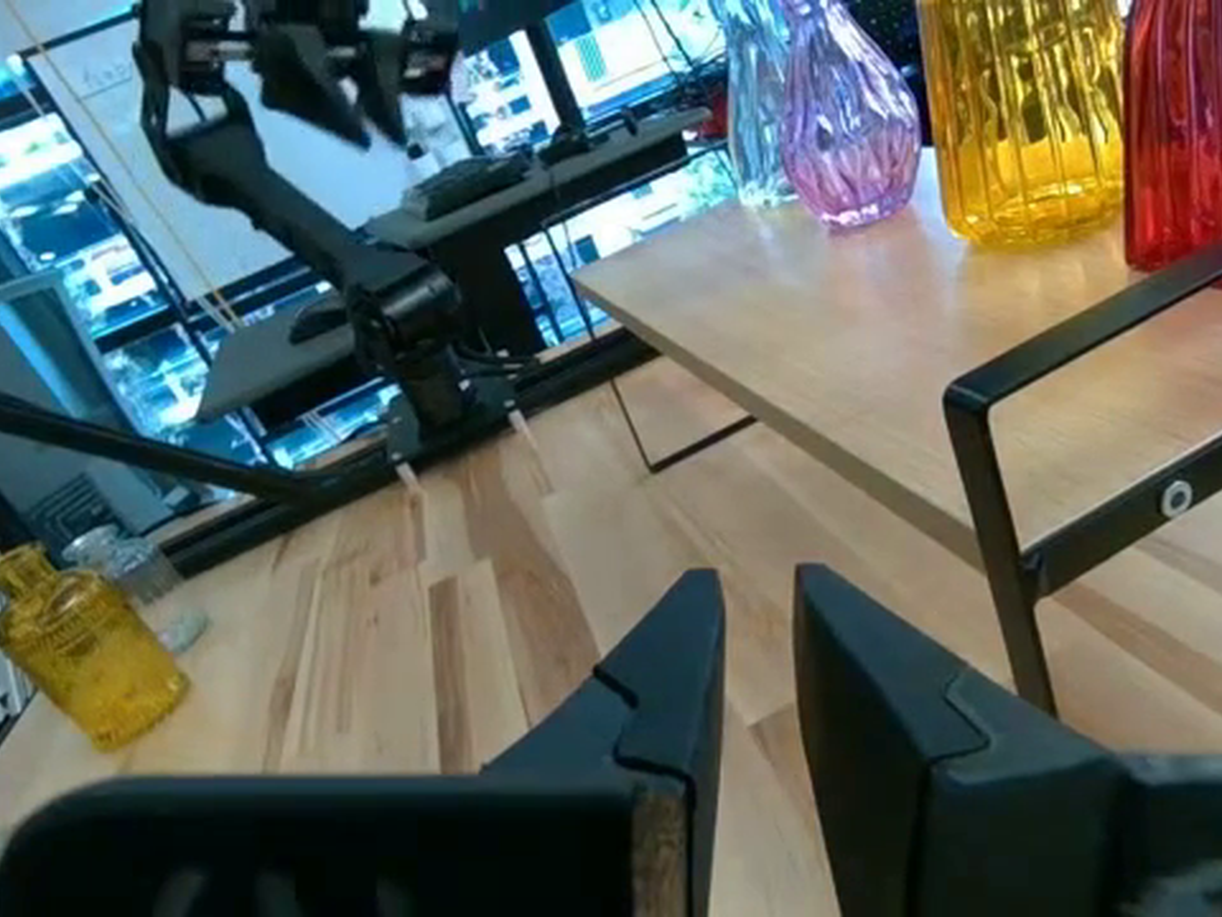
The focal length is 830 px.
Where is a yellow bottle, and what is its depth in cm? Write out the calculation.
Pixel: (77, 638)
Opposite edges: (1, 556), (156, 722)
Span in the image = √((156 - 1)² + (722 - 556)²) = 227 px
Physical span ≈ 13.1 cm
Distance = focal length × physical span / span in the image = 830 × 13.1 / 227 = 47.9 cm
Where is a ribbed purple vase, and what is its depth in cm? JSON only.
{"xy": [851, 128], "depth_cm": 35.0}
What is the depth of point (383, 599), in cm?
54.9
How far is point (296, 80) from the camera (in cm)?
50.3
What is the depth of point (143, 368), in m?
3.227
